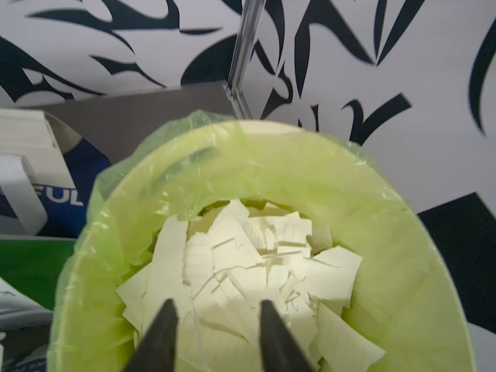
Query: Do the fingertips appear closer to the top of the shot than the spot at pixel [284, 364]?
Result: Yes
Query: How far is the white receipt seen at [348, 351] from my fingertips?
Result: About 192 millimetres
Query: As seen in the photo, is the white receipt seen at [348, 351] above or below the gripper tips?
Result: Below
